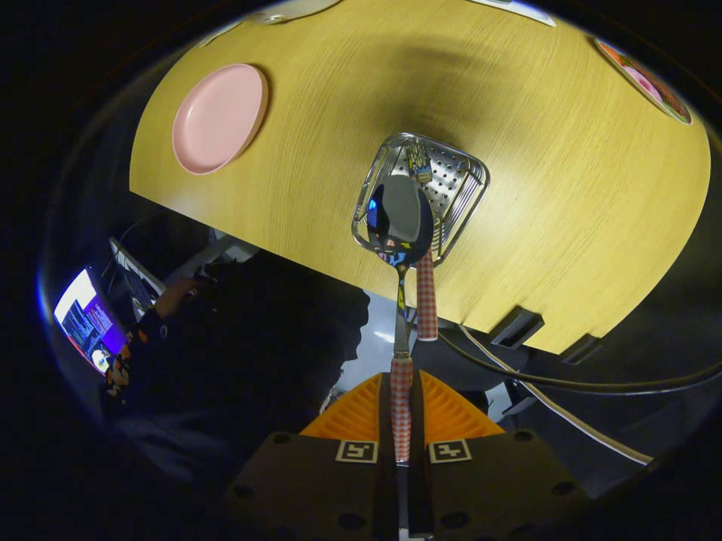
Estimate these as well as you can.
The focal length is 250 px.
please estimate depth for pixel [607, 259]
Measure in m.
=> 0.199 m
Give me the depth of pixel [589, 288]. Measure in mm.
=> 232 mm
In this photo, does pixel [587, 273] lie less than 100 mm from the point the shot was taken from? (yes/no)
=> no
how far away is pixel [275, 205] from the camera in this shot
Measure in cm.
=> 31.1 cm
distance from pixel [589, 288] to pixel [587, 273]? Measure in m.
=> 0.034 m
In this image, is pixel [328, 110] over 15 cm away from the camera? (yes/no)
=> yes
